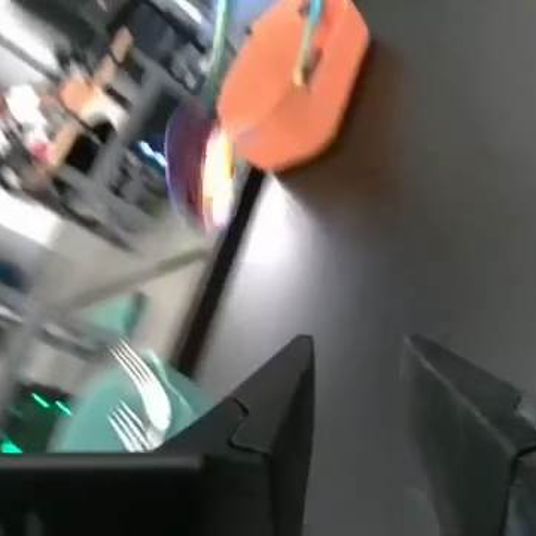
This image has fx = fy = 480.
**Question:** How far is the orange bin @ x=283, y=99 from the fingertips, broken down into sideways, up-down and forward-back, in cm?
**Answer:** 3.8 left, 5.5 up, 36.6 forward

